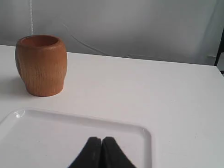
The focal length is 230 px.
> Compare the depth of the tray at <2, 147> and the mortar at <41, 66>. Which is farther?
the mortar
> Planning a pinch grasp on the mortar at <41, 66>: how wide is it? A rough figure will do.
0.10 m
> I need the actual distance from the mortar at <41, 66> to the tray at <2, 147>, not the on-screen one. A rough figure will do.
0.17 m
